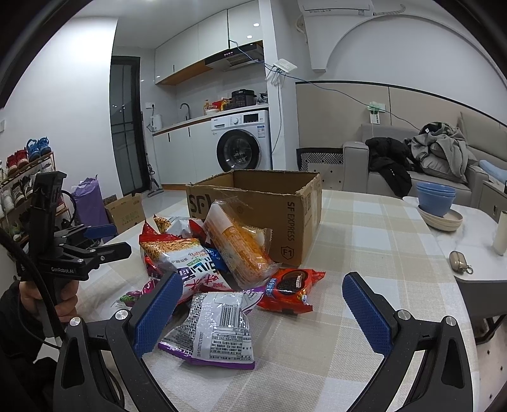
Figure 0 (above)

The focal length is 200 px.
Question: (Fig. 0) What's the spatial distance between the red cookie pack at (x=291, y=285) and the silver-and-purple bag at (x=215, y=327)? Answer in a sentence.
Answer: I'd say 10.0 cm.

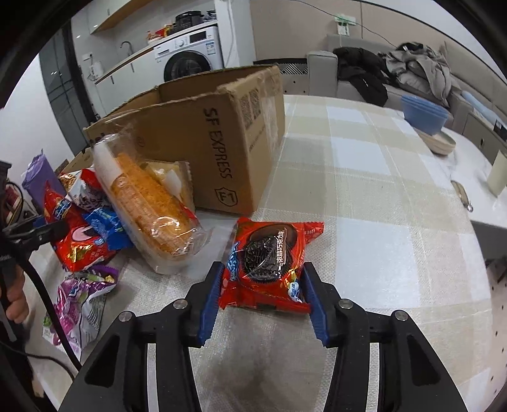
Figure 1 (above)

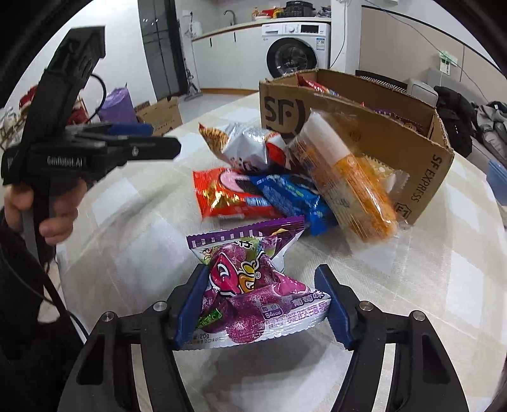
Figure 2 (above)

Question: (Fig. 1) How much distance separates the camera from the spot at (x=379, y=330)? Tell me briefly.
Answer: 6.1 cm from the camera.

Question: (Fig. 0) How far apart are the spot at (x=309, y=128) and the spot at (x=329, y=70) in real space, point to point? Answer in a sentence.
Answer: I'd say 100.9 cm.

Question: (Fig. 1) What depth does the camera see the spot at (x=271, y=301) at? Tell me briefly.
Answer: Roughly 10.2 cm from the viewpoint.

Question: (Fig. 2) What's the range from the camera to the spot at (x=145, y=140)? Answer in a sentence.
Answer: The camera is 12.9 cm from the spot at (x=145, y=140).

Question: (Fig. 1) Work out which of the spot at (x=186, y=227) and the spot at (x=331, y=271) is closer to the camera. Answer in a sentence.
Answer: Pretty sure it's the spot at (x=186, y=227).

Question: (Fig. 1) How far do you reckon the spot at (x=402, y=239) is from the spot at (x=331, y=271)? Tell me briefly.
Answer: About 8.0 cm apart.

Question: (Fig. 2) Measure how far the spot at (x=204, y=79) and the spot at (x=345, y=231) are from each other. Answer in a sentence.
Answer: The distance is about 335.6 cm.

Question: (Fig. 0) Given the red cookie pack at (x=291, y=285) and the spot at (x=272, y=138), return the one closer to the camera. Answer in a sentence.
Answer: The red cookie pack at (x=291, y=285) is the nearer one.

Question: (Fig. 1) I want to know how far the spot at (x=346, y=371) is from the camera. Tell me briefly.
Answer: 4.3 cm or so.

